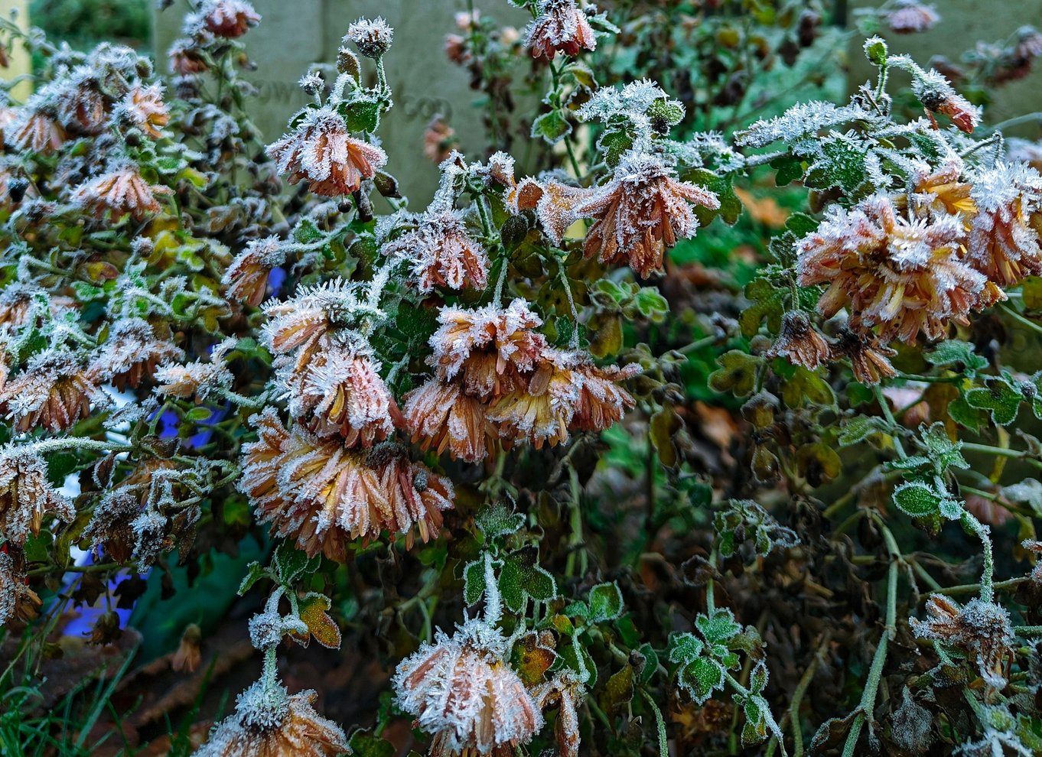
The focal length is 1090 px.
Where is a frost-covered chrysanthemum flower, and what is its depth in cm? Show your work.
Position in the image: (337, 488)
Edges: (243, 468), (449, 507)
Size in pixels = sqrt((449 - 243)**2 + (507 - 468)**2) = 210 px
Physical size ~ 7.2 cm
Distance from the camera = focal length * physical size / size in pixels = 1090 * 7.2 / 210 = 37.4 cm
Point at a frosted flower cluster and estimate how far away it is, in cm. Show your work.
Position in the image: (507, 385)
Edges: (409, 394), (628, 394)
Size in pixels = 628 - 409 = 219 px
Physical size ~ 7.6 cm
Distance from the camera = focal length * physical size / size in pixels = 1090 * 7.6 / 219 = 37.8 cm
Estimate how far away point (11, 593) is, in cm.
41.8
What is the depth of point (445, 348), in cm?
36.7
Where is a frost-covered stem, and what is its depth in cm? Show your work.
Position in the image: (77, 445)
Edges: (27, 445), (130, 446)
Size in pixels = sqrt((130 - 27)**2 + (446 - 445)**2) = 103 px
Physical size ~ 3.8 cm
Distance from the camera = focal length * physical size / size in pixels = 1090 * 3.8 / 103 = 40.2 cm
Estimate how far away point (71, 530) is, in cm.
45.4
